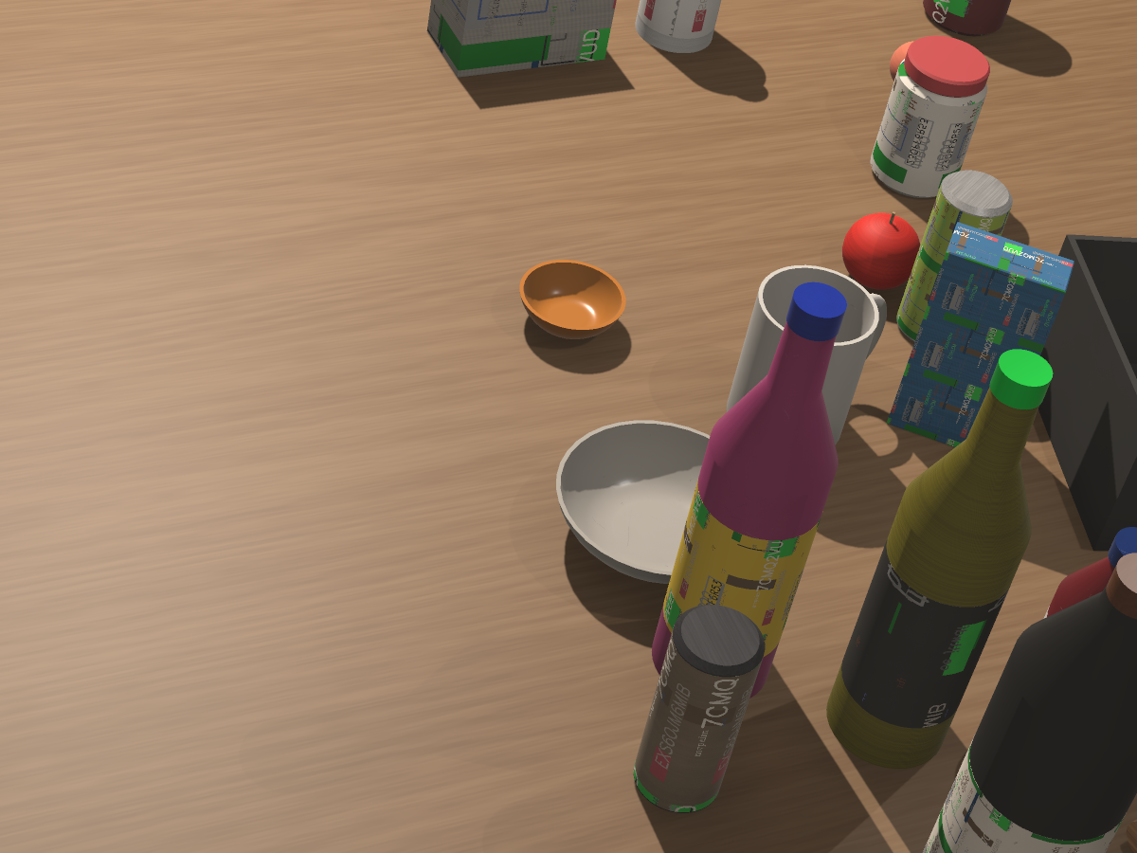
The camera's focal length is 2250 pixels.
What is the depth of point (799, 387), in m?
1.250
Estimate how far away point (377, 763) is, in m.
1.328
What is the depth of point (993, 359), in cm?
155.6
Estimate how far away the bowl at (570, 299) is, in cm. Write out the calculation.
Actual span ≈ 7.5 cm
Edges: (522, 299), (624, 299)
Span in pixels = 624 - 522 = 102 px
Depth = focal length * actual span / span in pixels = 2250 * 7.5 / 102 = 165.4 cm
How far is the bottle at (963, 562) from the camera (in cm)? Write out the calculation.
Actual span ≈ 7.4 cm
Edges: (890, 533), (1011, 581)
Span in pixels = sqrt((1011 - 890)^2 + (581 - 533)^2) = 130 px
Depth = focal length * actual span / span in pixels = 2250 * 7.4 / 130 = 128.1 cm
